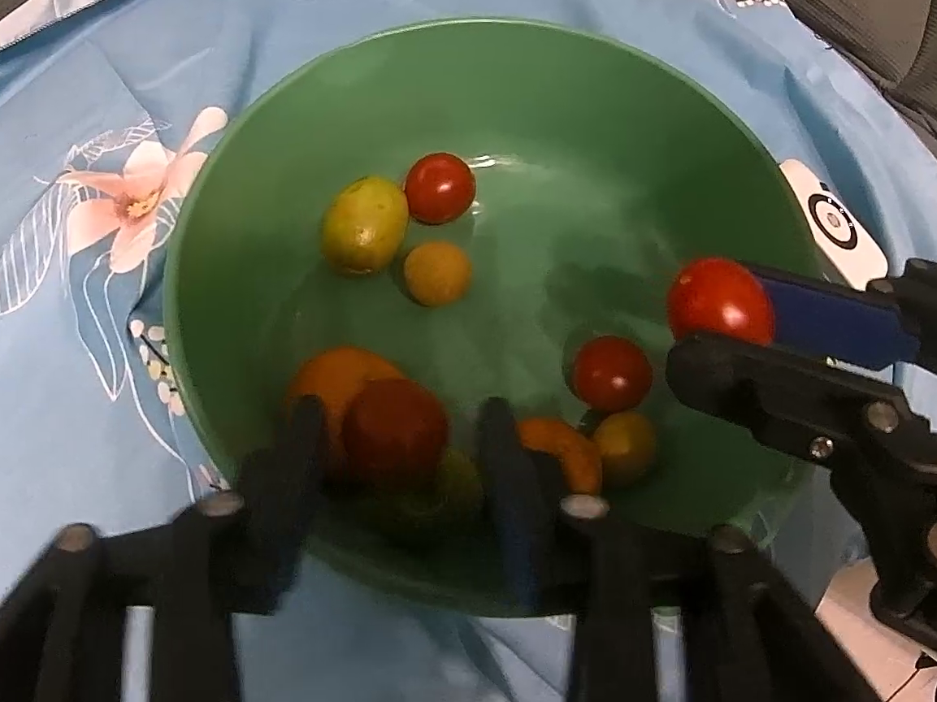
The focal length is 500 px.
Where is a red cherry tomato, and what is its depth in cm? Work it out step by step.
Pixel: (440, 181)
Edges: (431, 154), (448, 221)
Span in pixels = sqrt((448 - 431)**2 + (221 - 154)**2) = 69 px
True span ~ 3.0 cm
Distance from the camera = focal length * true span / span in pixels = 500 * 3.0 / 69 = 21.7 cm
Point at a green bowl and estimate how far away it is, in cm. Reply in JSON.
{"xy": [612, 171], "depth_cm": 20.8}
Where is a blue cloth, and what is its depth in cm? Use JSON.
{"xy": [16, 321], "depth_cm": 20.0}
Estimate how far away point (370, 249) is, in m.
0.20
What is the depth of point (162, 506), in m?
0.17
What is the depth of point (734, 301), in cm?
9.0
